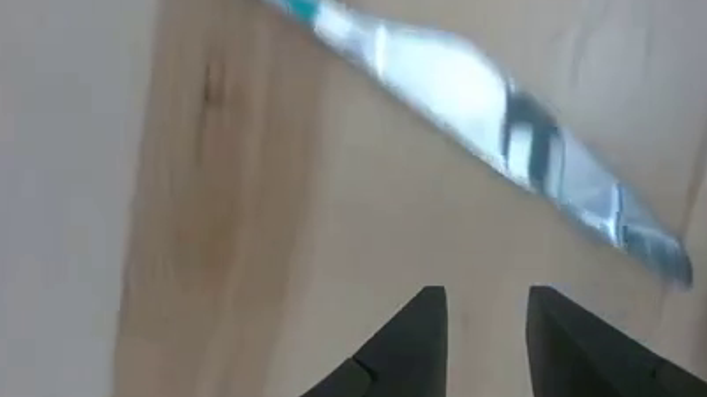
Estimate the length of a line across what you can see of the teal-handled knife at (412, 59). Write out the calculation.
Real size ≈ 1.7 cm
Endpoints: (389, 92), (433, 30)
Size in the image = sqrt((433 - 389)^2 + (92 - 30)^2) = 76 px
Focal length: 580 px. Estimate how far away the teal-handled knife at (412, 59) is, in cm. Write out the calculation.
Depth = focal length * real size / size in the image = 580 * 1.7 / 76 = 13.0 cm
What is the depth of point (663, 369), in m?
0.071
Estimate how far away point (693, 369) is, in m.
0.152
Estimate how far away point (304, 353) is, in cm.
14.3
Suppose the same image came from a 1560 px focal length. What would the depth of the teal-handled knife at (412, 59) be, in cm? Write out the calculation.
Depth = focal length * real size / size in the image = 1560 * 1.7 / 76 = 34.9 cm
